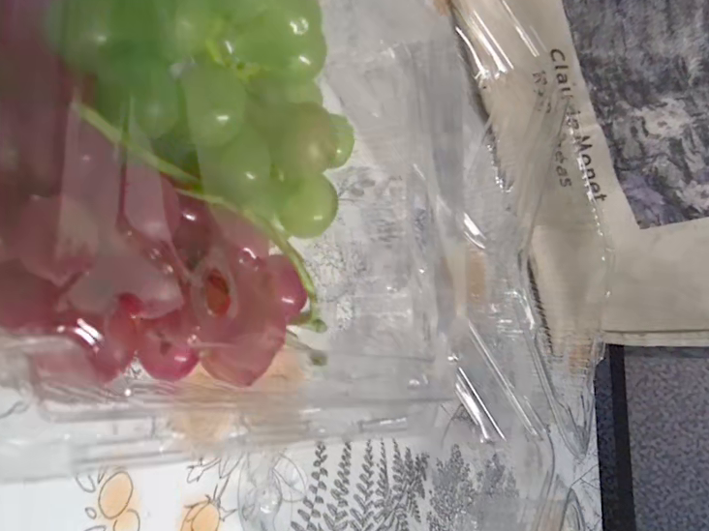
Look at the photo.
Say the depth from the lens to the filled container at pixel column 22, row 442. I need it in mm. 155 mm
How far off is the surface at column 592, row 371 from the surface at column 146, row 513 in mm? 541 mm
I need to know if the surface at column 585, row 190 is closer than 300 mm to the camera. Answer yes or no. No
